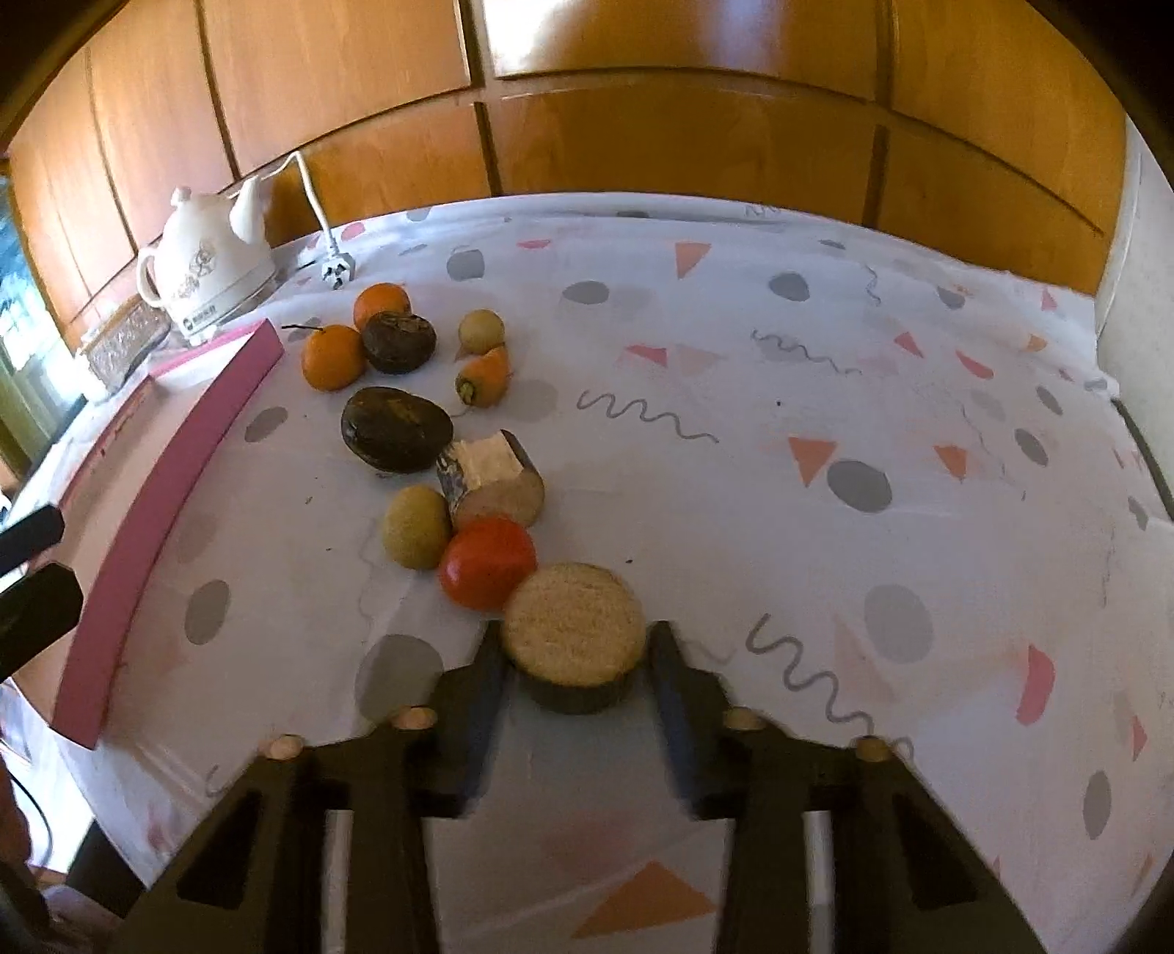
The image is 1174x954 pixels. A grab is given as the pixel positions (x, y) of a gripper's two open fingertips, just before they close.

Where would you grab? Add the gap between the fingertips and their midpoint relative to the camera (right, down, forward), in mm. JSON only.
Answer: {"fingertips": [[431, 379], [551, 383]], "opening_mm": 63, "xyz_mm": [-43, -63, 208]}

